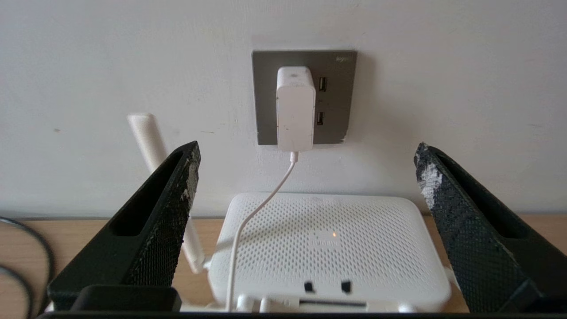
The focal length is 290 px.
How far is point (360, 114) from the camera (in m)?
0.256
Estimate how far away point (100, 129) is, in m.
0.264
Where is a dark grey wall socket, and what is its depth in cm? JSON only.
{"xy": [331, 64], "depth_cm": 22.5}
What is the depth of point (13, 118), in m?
0.256
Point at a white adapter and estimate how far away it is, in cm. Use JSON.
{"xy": [294, 89], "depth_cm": 19.4}
